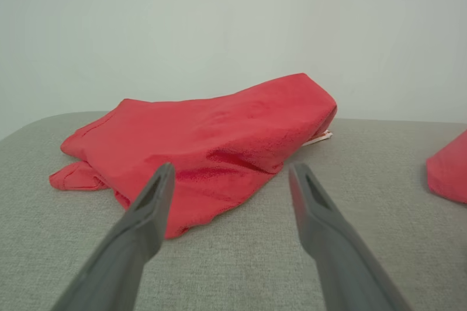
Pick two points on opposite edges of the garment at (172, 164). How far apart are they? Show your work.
Real span ≈ 25.9 cm
Opposite edges: (51, 183), (300, 146)
Span in the image = √((300 - 51)² + (183 - 146)²) = 252 px
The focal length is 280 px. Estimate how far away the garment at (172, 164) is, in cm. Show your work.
Depth = focal length · real span / span in the image = 280 · 25.9 / 252 = 28.8 cm
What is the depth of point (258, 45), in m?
0.582
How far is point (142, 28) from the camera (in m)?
0.575
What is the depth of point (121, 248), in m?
0.073
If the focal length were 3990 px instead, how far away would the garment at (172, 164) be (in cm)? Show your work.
Depth = focal length · real span / span in the image = 3990 · 25.9 / 252 = 410.1 cm
